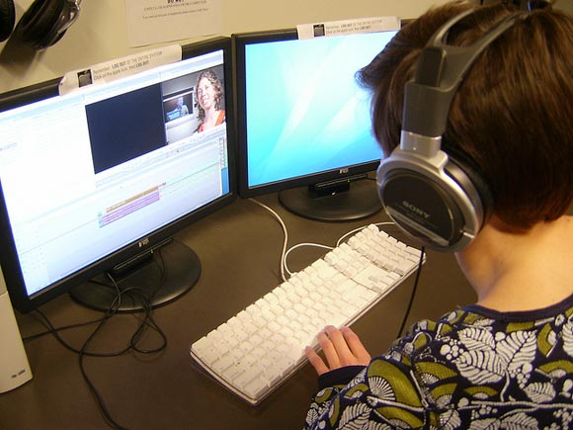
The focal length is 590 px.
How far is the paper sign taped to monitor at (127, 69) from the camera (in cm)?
85.4
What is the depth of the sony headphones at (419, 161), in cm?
59.2
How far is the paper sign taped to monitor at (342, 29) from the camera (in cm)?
112.9
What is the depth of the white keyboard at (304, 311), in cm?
97.3
